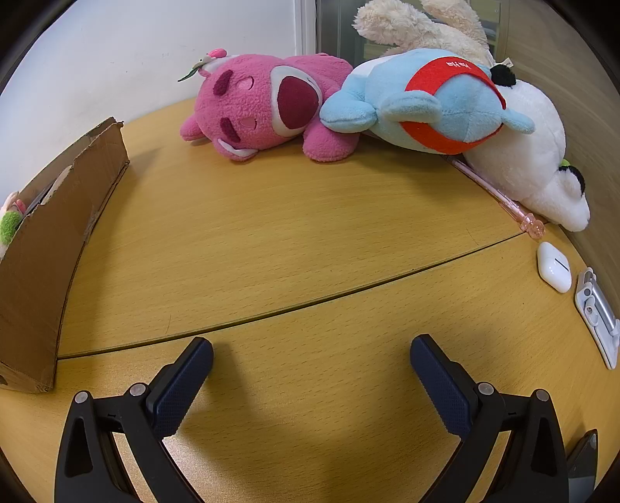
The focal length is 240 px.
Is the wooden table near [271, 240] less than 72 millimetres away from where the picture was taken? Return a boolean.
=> false
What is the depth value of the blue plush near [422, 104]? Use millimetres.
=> roughly 109 millimetres
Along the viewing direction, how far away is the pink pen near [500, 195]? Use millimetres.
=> roughly 183 millimetres
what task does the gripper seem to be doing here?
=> maybe getting ready to pick something up
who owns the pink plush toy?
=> i can't tell who owns it from the photo.
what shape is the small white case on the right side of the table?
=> a rounded oval
